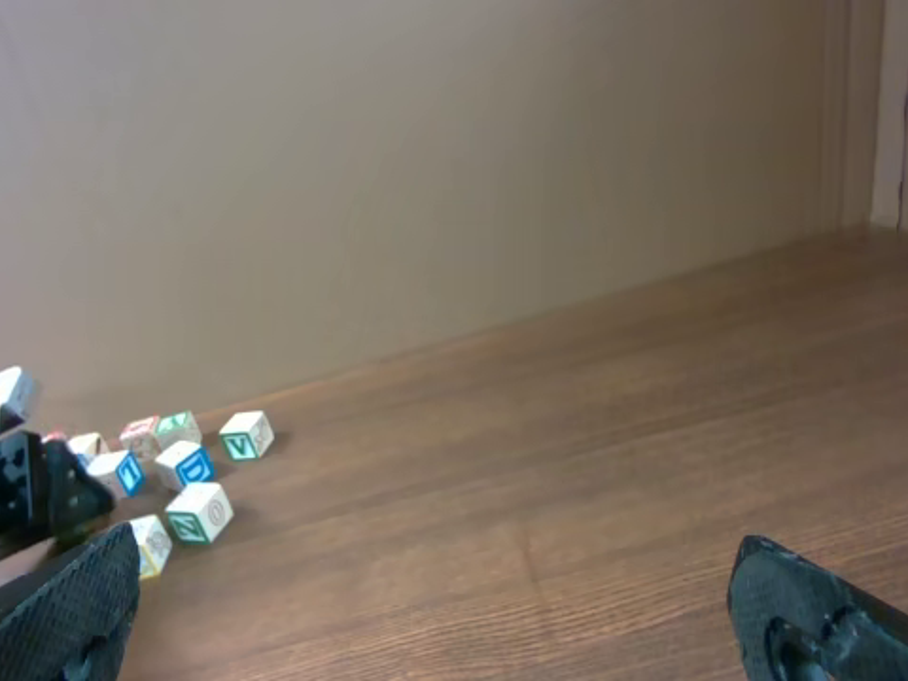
Q: Forward gap along the approach axis between gripper tips and the pale cube at [152, 532], in centimetres? Answer in a sentence.
A: I'd say 25.0 centimeters.
Q: Could you tell me how far to the left or right the pale cube at [152, 532] is from the fingers, in centimetres? Tell me briefly.
A: Close to 19.4 centimeters to the left.
